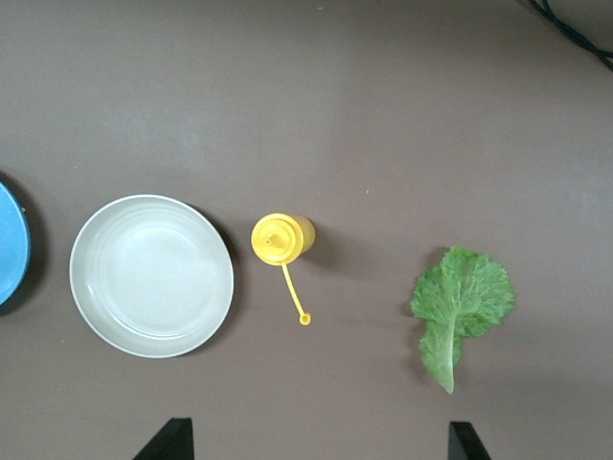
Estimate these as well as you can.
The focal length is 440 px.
Q1. What's the distance between the gripper's fingertips and the leaf located at (x=464, y=295) in cm? No need to be exact. Answer in JSON.
A1. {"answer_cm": 39}

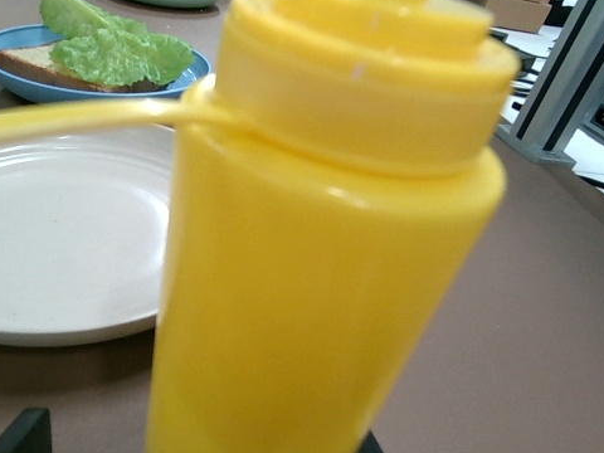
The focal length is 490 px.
Q2. What's the distance between the gripper's fingertips and the bread in cm? No need to be exact. Answer in JSON.
A2. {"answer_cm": 34}

